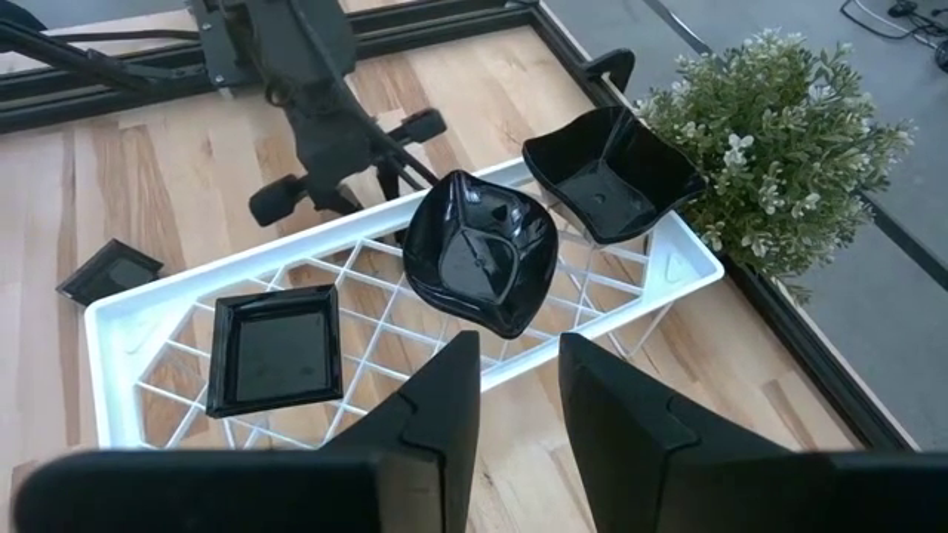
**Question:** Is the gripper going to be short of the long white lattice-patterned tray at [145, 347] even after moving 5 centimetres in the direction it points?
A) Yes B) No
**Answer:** A

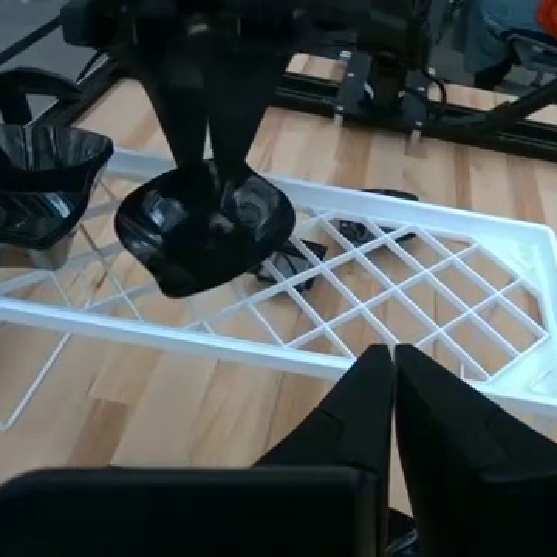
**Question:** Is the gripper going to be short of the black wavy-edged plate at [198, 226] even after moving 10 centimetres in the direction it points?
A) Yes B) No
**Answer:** A

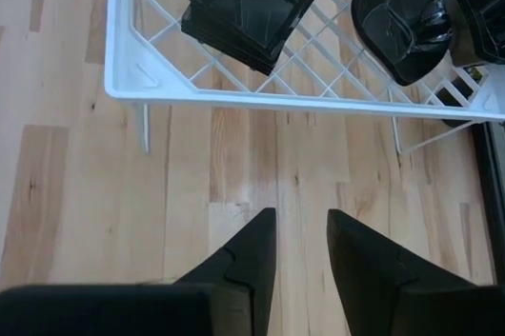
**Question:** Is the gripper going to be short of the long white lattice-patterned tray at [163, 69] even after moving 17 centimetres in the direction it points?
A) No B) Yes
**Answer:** A

